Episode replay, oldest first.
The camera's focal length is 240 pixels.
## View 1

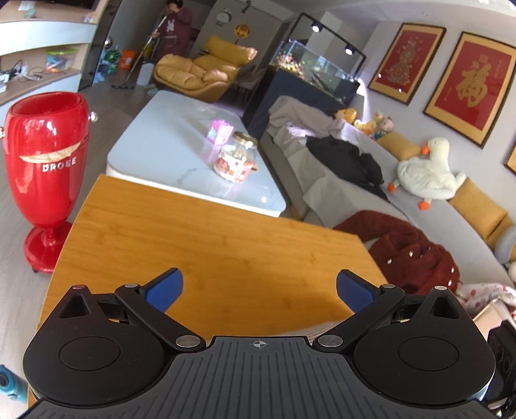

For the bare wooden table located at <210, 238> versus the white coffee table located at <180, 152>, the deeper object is the white coffee table.
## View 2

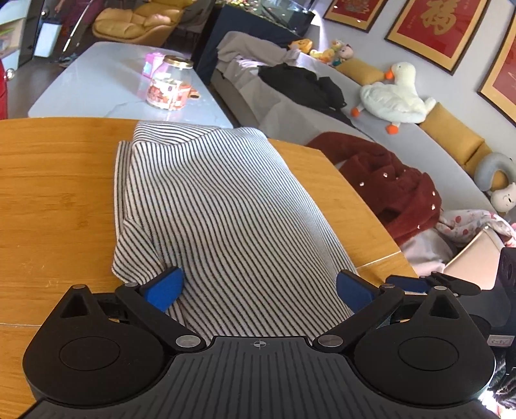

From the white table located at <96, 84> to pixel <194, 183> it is 70.3 cm.
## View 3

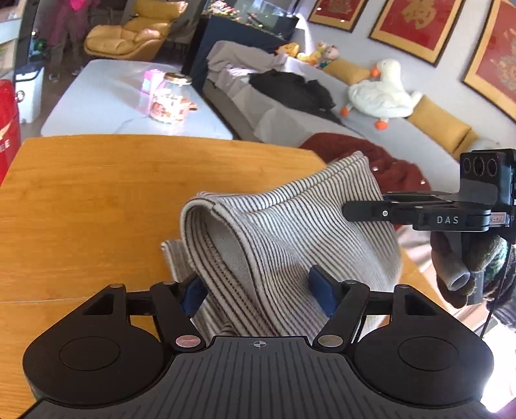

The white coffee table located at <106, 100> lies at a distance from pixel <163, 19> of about 200.1 cm.
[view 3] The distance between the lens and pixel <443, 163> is 106.6 cm.
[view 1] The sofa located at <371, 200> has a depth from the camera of 127.5 cm.
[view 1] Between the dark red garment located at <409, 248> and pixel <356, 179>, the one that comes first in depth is the dark red garment located at <409, 248>.
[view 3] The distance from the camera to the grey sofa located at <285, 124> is 120.6 cm.
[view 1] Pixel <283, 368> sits 4.9 cm from the camera.
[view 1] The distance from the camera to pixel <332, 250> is 47.9 cm.
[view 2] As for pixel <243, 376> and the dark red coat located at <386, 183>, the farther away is the dark red coat located at <386, 183>.
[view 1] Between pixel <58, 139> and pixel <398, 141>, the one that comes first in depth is pixel <58, 139>.
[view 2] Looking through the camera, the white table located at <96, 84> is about 55.1 cm away.
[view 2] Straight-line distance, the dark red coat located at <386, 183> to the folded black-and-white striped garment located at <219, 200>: 68.7 cm.
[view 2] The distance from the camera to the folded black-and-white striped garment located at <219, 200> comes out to 18.4 cm.
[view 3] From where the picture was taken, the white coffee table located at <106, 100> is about 64.4 cm away.
